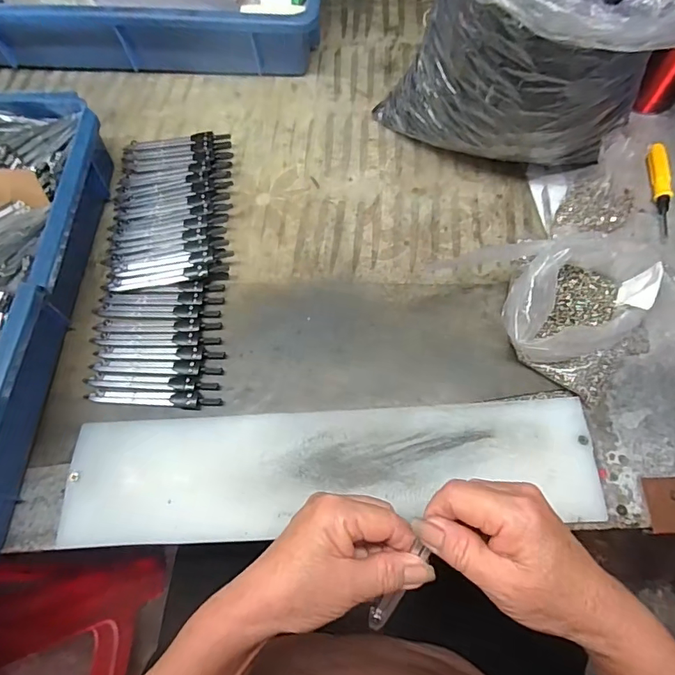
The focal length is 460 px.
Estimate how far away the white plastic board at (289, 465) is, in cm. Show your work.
Edges: (65, 489), (595, 458)
Actual span ≈ 40.6 cm
Apparent span = √((595 − 65)² + (489 − 458)²) = 531 px
Depth = focal length × actual span / apparent span = 460 × 40.6 / 531 = 35.2 cm
